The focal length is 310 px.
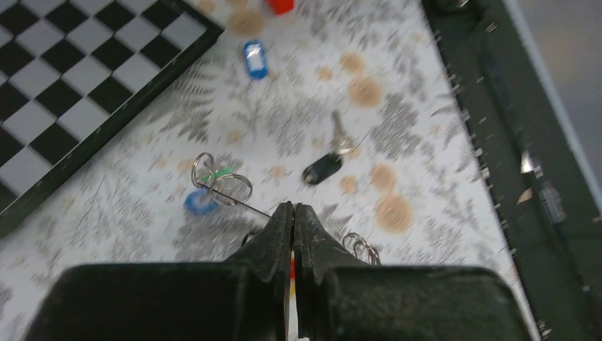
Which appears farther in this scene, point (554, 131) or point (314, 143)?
point (554, 131)

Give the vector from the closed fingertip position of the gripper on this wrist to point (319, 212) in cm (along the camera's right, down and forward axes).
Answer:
(2.0, 2.1, 17.0)

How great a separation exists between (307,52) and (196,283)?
378mm

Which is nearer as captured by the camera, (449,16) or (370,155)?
(370,155)

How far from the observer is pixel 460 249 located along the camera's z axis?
32.0 cm

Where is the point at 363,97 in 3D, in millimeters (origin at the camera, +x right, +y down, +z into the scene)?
(73, -90, 362)

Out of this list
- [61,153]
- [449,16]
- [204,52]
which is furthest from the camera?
[449,16]

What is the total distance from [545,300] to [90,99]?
513 mm

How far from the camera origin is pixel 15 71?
1.031 feet

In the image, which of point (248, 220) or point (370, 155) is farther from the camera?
point (370, 155)

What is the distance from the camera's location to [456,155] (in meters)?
0.350

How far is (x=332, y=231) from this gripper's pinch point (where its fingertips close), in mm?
174

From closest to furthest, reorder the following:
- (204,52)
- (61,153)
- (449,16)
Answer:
(61,153)
(204,52)
(449,16)

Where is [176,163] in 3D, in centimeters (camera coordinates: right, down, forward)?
(-13.3, -1.1, 32.2)

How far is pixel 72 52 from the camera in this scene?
0.326 m

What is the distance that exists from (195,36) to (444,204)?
1.101ft

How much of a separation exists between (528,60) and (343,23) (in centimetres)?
24.5

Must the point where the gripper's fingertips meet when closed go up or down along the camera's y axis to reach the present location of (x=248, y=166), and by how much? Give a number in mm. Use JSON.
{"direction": "up", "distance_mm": 26}

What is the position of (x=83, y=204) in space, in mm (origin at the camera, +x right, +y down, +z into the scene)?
(-220, 31, 303)

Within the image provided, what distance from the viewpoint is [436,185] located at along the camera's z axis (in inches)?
13.31

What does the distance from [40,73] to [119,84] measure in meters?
0.082

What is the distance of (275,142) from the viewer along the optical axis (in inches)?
13.28

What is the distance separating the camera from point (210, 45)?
1.149 ft

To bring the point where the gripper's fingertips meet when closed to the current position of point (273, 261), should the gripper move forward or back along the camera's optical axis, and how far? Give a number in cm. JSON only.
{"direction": "back", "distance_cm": 7.1}

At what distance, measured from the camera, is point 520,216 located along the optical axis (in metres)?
0.334

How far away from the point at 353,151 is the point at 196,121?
0.177 meters

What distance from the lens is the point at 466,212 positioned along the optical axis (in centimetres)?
33.2
